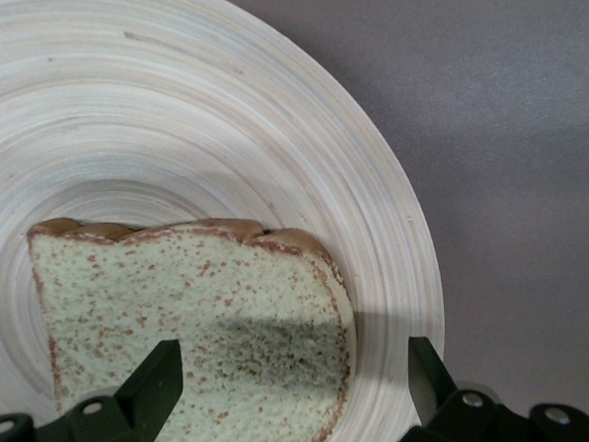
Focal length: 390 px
**Would you say my fingertips are to the left of the plate at pixel 157,106?**
no

**Say right or left: where are the gripper jaws relative to the bread at pixel 252,300 in the photo?**
right

**Vertical direction only, in the image: which way is the bread at pixel 252,300 from the plate at pixel 157,106, up or down?**
down

